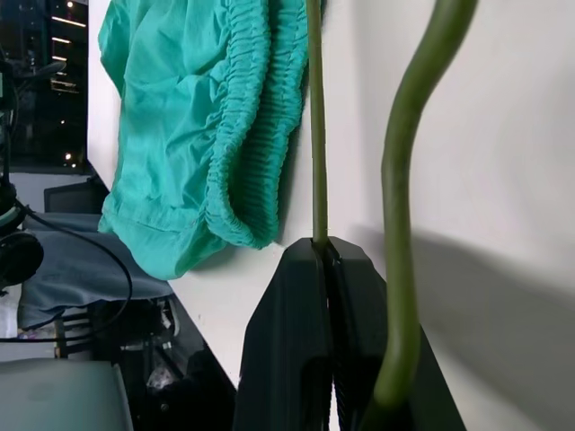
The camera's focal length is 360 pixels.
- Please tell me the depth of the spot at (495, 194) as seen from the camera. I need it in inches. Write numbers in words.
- three inches
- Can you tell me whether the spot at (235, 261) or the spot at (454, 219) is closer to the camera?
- the spot at (454, 219)
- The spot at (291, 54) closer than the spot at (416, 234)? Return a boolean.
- false
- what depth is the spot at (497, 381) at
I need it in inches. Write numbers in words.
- three inches
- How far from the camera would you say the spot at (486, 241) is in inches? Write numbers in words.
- three inches
